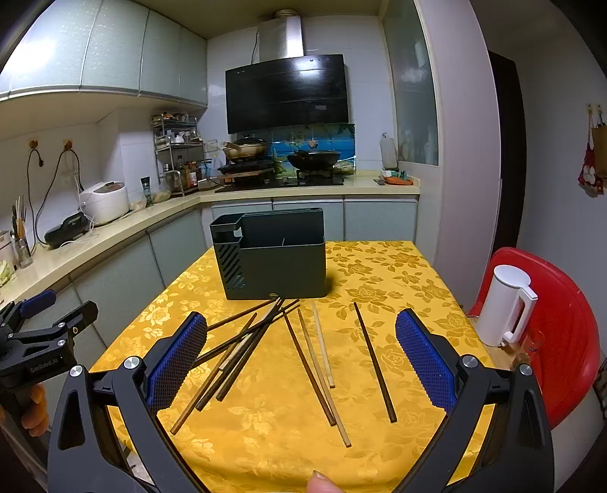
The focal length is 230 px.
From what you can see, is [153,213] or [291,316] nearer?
[291,316]

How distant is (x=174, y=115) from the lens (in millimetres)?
1266

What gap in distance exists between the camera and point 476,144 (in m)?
0.671

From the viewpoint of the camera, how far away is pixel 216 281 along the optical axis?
54.5cm

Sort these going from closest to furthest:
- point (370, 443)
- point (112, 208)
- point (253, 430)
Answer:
point (370, 443) → point (253, 430) → point (112, 208)

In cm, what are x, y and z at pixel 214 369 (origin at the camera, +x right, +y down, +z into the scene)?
(-12.5, 17.4, 29.1)

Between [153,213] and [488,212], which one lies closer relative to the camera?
[488,212]

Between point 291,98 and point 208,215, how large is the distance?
93.8cm

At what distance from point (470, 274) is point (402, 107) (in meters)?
1.066

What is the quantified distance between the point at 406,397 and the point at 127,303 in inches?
37.53

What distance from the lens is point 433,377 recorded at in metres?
0.068

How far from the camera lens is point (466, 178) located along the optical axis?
2.409ft

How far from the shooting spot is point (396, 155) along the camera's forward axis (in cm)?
138.9

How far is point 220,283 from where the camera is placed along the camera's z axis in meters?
0.535

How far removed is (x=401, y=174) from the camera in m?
1.176

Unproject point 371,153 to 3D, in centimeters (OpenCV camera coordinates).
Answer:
(49.8, -68.5, 151.6)

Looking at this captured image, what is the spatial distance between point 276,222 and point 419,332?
0.383 m

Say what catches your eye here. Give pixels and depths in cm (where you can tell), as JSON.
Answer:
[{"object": "yellow floral tablecloth", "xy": [383, 273], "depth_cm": 52.4}, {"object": "red chair", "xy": [565, 341]}, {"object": "white kettle", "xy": [507, 305]}, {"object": "dark green utensil holder", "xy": [271, 252], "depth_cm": 42.2}]
